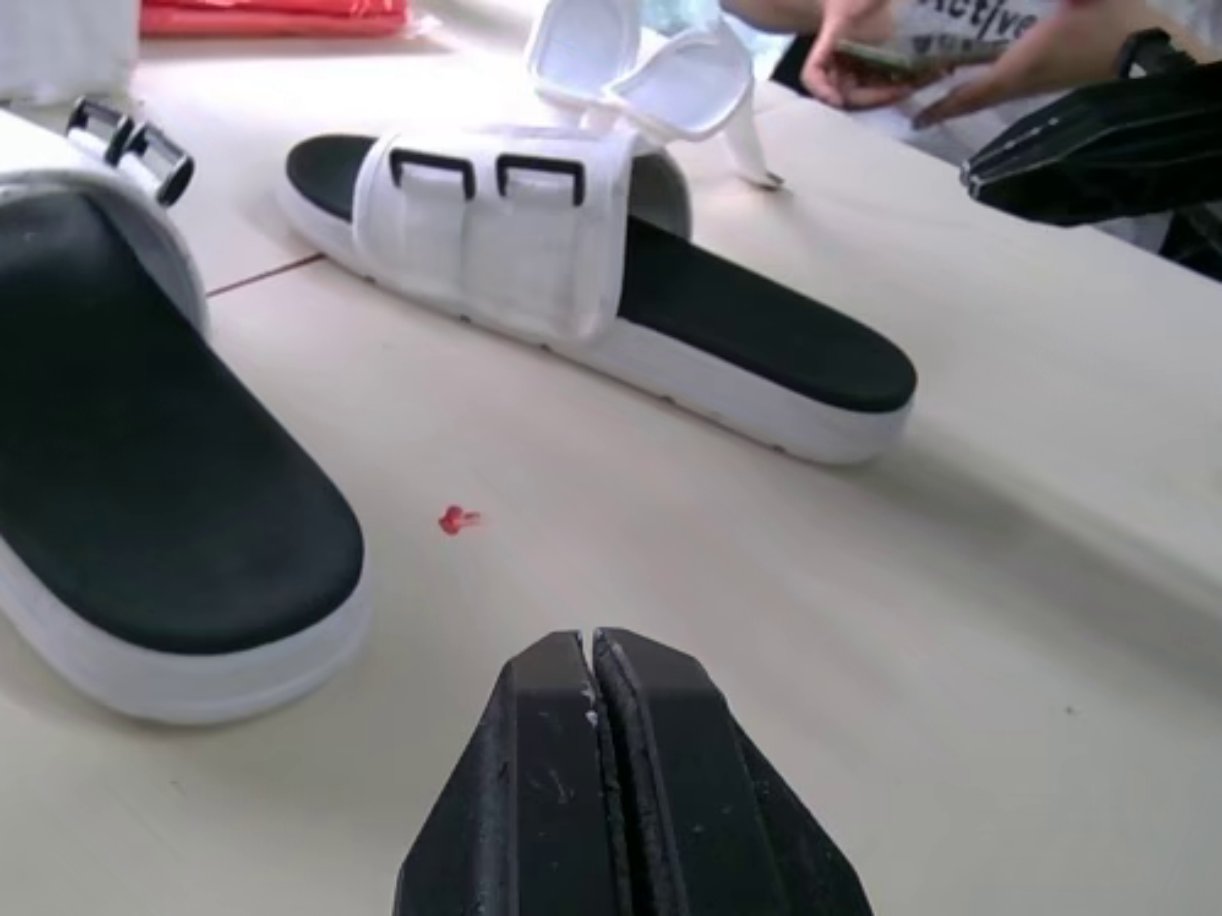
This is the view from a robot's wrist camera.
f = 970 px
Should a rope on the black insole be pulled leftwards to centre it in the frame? no
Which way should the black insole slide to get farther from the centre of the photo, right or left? left
